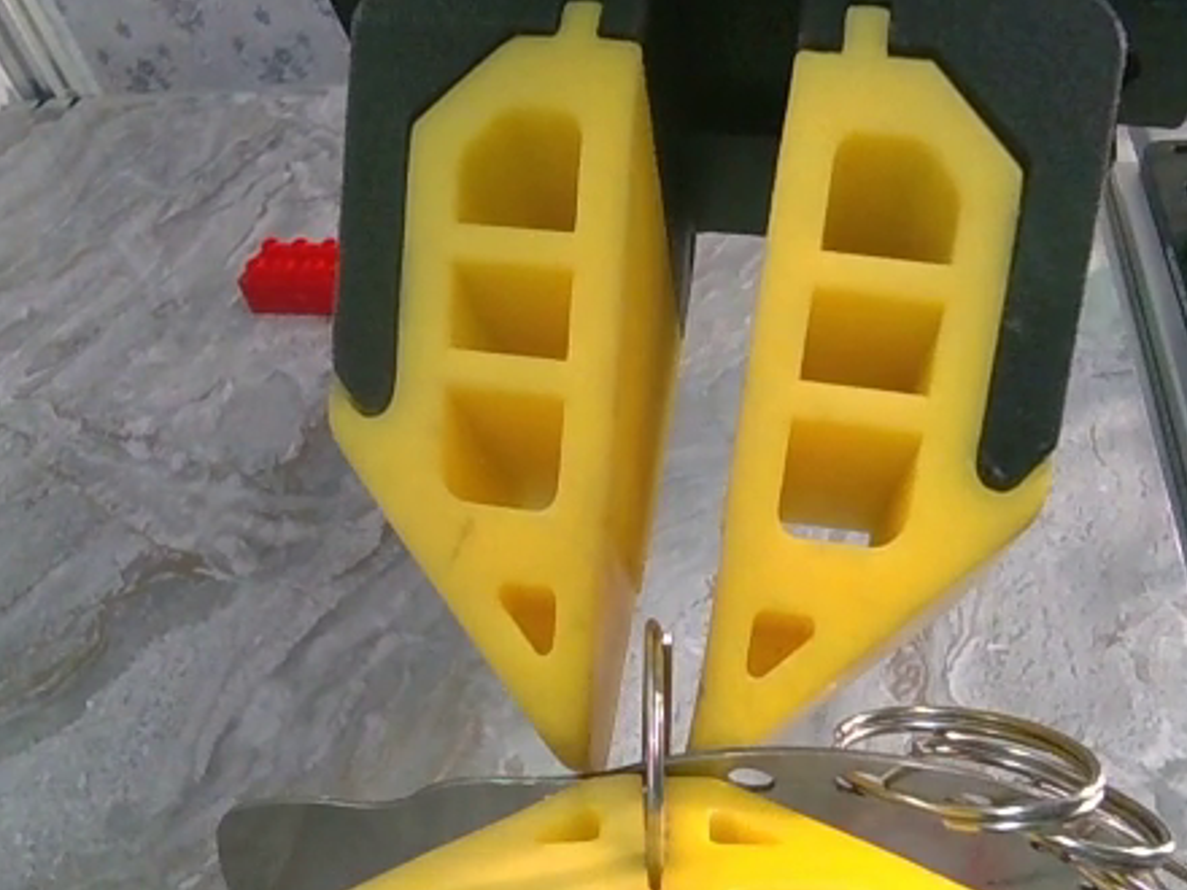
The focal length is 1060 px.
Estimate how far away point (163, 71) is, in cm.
80.1
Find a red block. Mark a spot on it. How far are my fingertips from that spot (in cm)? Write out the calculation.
Where the fingertips would meet: pixel (648, 842), depth ≈ 9.3 cm
Red block: pixel (287, 279), depth ≈ 48.8 cm
Ahead = object depth − fingertip depth = 48.8 − 9.3 = 39.5 cm
Right of the fingertips ≈ -16.1 cm
Down from the fingertips ≈ -11.1 cm
Straight-line distance = √(ahead² + right² + down²) = √(39.5² + (-16.1)² + (-11.1)²) = 44.1 cm
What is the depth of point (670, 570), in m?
0.36
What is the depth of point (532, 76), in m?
0.09
